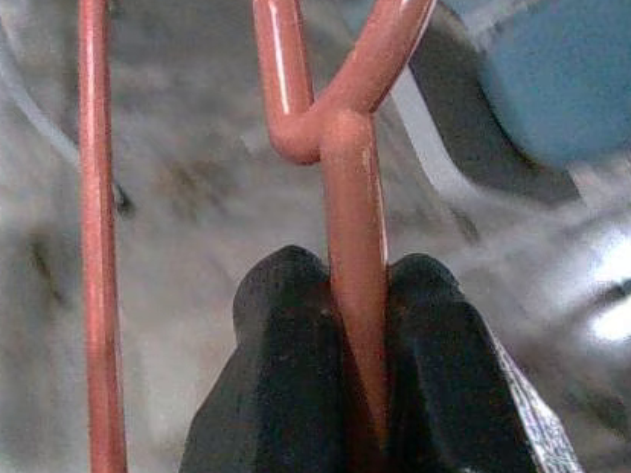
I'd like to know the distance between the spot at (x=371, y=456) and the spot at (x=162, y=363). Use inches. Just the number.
34.6
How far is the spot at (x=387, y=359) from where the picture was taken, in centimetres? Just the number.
7.5
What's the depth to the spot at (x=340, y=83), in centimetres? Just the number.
8.2
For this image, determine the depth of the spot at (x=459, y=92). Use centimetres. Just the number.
96.2
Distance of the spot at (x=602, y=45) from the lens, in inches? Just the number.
35.9
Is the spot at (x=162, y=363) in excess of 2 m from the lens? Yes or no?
No
